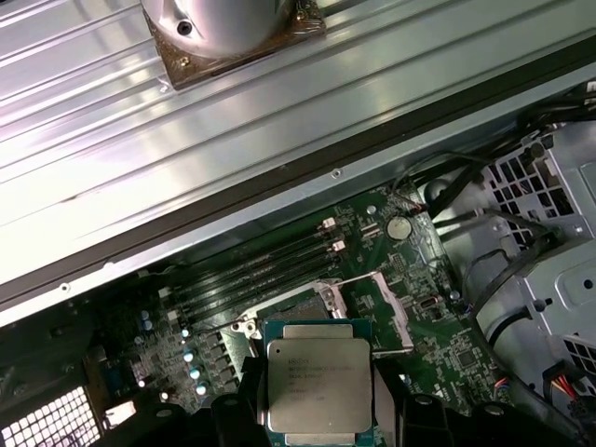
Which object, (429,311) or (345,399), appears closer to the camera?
(345,399)

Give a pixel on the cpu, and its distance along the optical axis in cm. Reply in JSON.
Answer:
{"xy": [319, 380], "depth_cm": 15.1}

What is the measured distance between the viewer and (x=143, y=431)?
9.0 centimetres

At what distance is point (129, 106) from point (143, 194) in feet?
0.282

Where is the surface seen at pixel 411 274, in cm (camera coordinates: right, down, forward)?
(9.7, 3.9, 31.5)

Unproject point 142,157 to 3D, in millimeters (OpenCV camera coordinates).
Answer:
(-145, -66, 341)

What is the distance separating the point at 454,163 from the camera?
0.337m

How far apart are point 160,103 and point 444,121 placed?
10.66 inches

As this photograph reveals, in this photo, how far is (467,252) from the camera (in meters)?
0.329

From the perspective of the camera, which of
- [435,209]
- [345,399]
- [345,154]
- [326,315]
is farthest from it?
[435,209]

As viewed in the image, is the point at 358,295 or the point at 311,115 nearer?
the point at 358,295

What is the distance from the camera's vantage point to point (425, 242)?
31.7cm

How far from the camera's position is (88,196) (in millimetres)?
339

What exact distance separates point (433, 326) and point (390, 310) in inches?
1.52

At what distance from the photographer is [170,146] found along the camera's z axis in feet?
1.120

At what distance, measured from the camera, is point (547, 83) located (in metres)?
0.174

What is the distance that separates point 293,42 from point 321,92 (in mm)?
55

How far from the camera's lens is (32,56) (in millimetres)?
352
